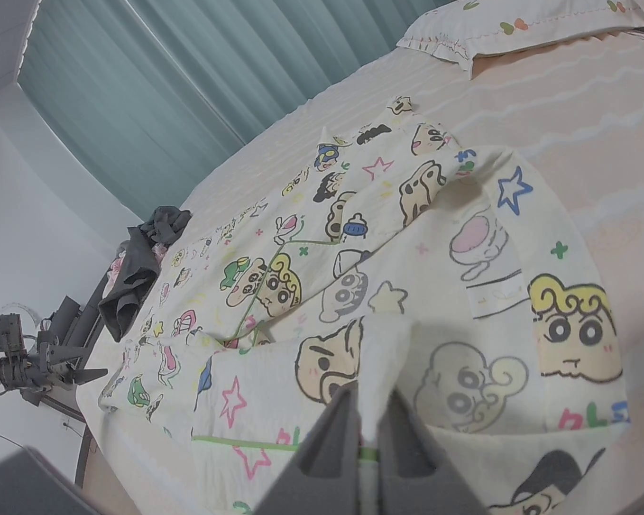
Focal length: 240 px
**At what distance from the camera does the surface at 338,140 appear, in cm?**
33.6

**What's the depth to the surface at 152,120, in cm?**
157.0

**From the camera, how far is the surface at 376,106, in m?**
0.386

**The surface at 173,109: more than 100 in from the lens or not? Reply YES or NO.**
NO

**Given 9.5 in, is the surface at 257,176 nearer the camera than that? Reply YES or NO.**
NO

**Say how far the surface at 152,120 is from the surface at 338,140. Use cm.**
202.7

